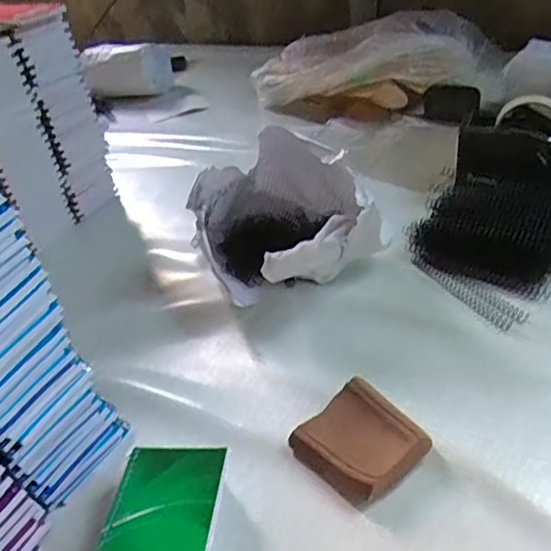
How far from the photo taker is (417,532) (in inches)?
16.14

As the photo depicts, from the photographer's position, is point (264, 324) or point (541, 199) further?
point (541, 199)

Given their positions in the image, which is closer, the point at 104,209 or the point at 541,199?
the point at 541,199

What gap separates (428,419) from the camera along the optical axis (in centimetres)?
48.1

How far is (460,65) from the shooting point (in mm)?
1033

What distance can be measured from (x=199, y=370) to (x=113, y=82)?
0.89m

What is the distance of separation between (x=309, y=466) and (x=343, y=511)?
0.05 m

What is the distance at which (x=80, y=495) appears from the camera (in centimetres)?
47.0

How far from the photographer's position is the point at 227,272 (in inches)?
26.30

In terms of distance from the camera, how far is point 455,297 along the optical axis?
604 millimetres

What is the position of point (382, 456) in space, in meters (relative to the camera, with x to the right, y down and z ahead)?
(0.084, 0.143, 0.441)

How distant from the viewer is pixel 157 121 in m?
1.17

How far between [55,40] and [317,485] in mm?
664

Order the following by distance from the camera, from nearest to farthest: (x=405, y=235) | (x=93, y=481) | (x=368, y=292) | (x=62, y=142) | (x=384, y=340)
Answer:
1. (x=93, y=481)
2. (x=384, y=340)
3. (x=368, y=292)
4. (x=405, y=235)
5. (x=62, y=142)

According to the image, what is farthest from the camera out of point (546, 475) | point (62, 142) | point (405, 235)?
point (62, 142)

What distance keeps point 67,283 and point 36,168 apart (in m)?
0.18

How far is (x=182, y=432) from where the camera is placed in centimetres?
52.5

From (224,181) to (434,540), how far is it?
1.512ft

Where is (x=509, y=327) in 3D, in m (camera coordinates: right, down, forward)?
(0.236, 0.053, 0.563)

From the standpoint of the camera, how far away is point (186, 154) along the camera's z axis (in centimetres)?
102.0

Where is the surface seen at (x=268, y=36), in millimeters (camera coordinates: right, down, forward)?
(-19, -712, 1677)

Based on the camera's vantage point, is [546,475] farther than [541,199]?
No

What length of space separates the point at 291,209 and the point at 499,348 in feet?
1.06
